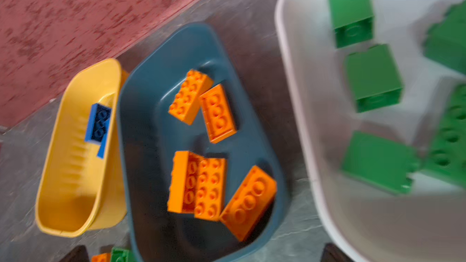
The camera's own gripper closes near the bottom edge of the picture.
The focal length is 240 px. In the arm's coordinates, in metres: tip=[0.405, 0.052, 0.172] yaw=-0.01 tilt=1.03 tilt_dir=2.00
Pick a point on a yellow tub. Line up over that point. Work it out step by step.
Yellow tub: at (80, 203)
Where the gripper would land: (298, 248)
Error right in the picture: about -0.349 m
Error up in the picture: about 0.063 m
Picture right, in the arm's axes = (cos(yaw), sin(yaw)) = (cos(-0.01), sin(-0.01)) = (1.000, -0.010)
Picture up, in the arm's axes = (-sin(yaw), cos(yaw)) = (0.010, 1.000)
Move = error right * picture right + error up * picture up = -0.349 * (1.000, -0.010) + 0.063 * (0.010, 1.000) = (-0.348, 0.066) m
Target = tip + move = (0.405, 0.052) + (-0.348, 0.066) = (0.057, 0.118) m
Distance to move = sqrt((-0.348)^2 + 0.066^2) = 0.354 m
Already lined up (within 0.02 m)? 0.354 >= 0.02, so no
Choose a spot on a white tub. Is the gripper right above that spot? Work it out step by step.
White tub: at (450, 243)
Where the gripper would land: (298, 248)
Error right in the picture: about 0.102 m
Error up in the picture: about 0.004 m
Picture right, in the arm's axes = (cos(yaw), sin(yaw)) = (cos(-0.01), sin(-0.01)) = (1.000, -0.010)
Picture up, in the arm's axes = (-sin(yaw), cos(yaw)) = (0.010, 1.000)
Move = error right * picture right + error up * picture up = 0.102 * (1.000, -0.010) + 0.004 * (0.010, 1.000) = (0.102, 0.003) m
Target = tip + move = (0.405, 0.052) + (0.102, 0.003) = (0.507, 0.055) m
Distance to move = sqrt(0.102^2 + 0.003^2) = 0.102 m
Lined up (within 0.02 m)? 0.102 >= 0.02, so no
